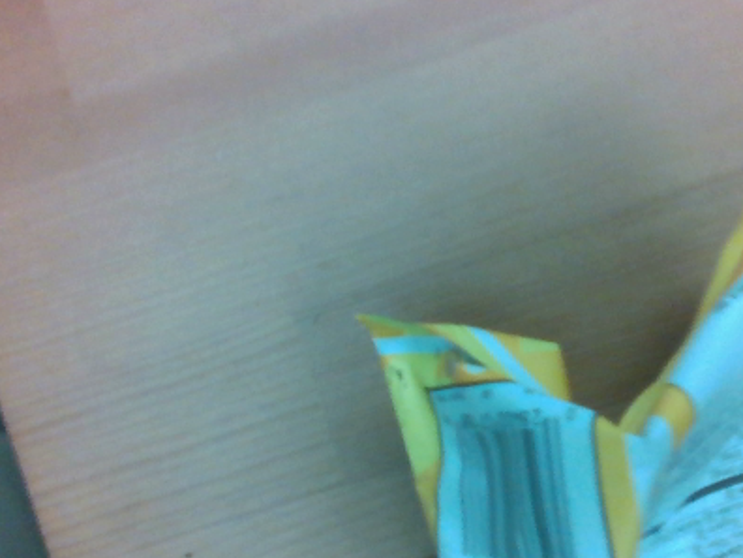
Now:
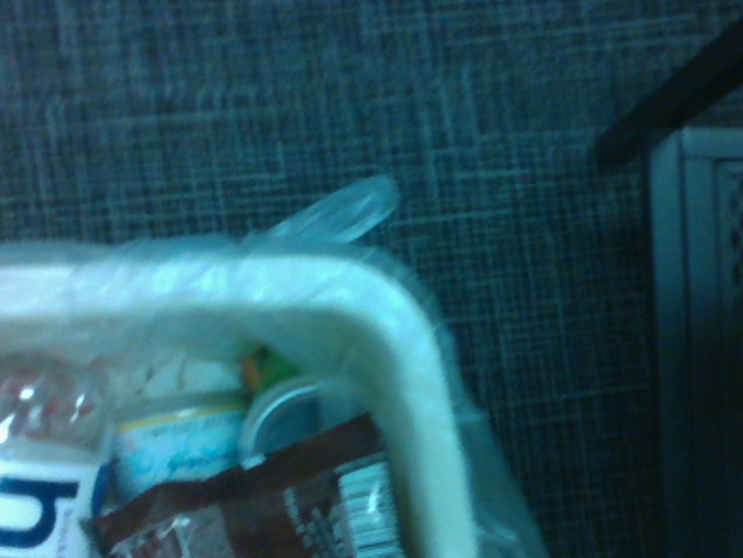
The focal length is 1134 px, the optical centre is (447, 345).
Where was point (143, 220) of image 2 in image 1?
out of view
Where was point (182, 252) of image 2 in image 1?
out of view
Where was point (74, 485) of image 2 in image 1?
out of view
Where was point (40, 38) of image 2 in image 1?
out of view
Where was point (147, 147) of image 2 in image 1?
out of view
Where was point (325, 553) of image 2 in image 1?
out of view
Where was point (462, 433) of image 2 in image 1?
out of view
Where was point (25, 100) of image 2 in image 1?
out of view
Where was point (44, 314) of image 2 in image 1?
out of view
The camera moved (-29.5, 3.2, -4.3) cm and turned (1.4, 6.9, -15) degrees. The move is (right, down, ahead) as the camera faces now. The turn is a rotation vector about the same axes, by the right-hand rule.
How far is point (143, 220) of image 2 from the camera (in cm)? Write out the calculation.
Match in image 1: out of view, so can't triangulate
Depth by eye ≈ 72.2 cm
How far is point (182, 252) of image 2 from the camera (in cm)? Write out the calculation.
Match in image 1: out of view, so can't triangulate
Depth by eye ≈ 35.6 cm
